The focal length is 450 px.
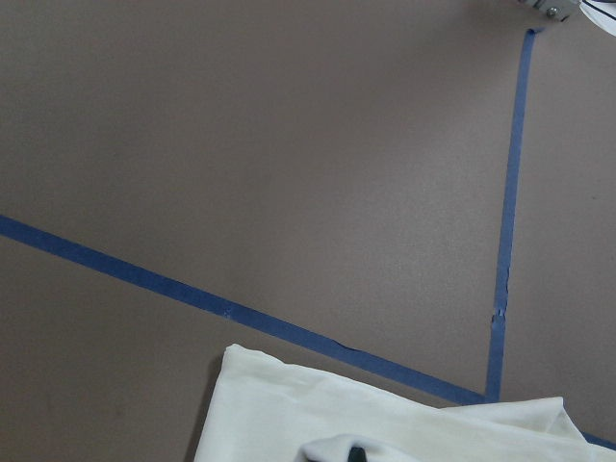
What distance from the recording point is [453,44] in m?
0.374

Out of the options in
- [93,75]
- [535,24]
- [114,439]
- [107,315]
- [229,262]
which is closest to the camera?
[114,439]

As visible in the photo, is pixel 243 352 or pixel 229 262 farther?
pixel 229 262

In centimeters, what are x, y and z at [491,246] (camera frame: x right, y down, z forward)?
(12.2, 0.9, 30.0)

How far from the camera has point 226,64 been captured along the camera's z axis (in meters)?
0.314

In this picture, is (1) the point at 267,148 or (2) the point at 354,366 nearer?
(2) the point at 354,366

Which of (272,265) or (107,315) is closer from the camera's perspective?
(107,315)

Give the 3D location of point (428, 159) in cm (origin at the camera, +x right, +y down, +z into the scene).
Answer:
(8.6, -5.3, 31.9)

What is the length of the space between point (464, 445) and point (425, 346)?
5.4cm

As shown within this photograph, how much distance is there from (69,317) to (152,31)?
0.665ft

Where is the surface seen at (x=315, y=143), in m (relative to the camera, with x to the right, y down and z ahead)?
(0.005, -0.061, 0.302)

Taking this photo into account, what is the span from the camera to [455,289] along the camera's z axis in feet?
0.923

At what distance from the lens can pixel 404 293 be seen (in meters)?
0.272

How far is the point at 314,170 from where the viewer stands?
11.53 inches

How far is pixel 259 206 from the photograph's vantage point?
274mm

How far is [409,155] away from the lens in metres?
0.316

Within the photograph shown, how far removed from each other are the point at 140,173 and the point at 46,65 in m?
0.098

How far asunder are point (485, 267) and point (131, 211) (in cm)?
22.2

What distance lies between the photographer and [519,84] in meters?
0.372

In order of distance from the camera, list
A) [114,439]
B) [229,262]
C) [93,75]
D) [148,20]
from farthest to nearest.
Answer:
[148,20] > [93,75] > [229,262] > [114,439]

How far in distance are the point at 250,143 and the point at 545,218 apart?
21.5 centimetres

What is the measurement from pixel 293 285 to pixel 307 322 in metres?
0.023

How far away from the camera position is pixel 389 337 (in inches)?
10.19
